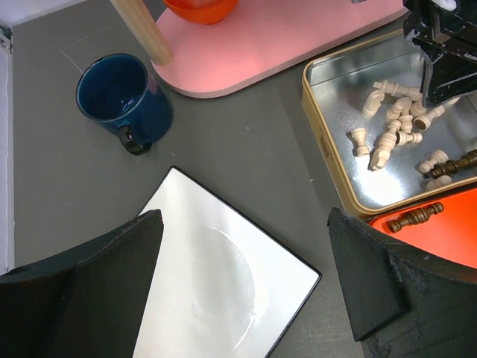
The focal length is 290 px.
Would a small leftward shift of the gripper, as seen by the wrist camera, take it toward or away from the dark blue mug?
Toward
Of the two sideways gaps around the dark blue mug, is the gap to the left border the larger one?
No
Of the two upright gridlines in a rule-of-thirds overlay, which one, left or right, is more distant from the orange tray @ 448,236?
Left
